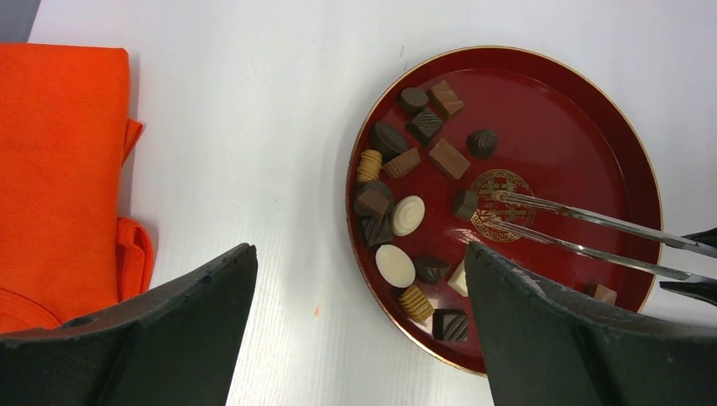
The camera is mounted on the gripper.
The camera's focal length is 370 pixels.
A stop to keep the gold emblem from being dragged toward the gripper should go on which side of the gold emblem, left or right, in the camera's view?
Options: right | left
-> left
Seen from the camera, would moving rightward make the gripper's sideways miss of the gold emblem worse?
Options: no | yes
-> no
